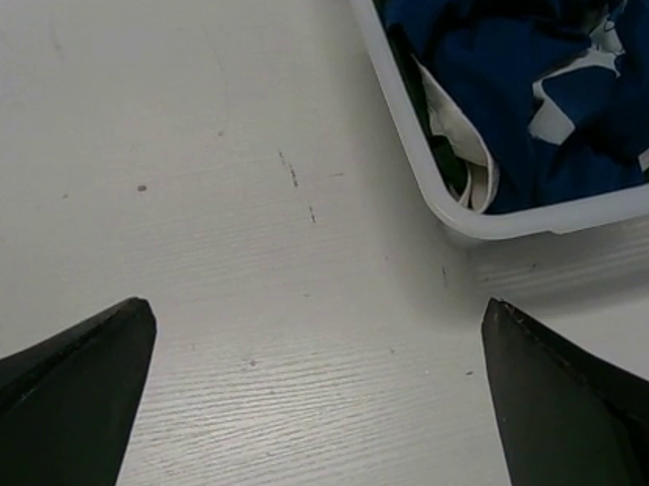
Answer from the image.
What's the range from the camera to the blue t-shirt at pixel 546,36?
36.7 cm
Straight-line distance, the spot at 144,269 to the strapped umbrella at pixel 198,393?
no strapped umbrella visible
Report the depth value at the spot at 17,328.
40.8 cm
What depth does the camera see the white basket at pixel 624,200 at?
32.3 cm
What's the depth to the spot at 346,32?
52.5 cm
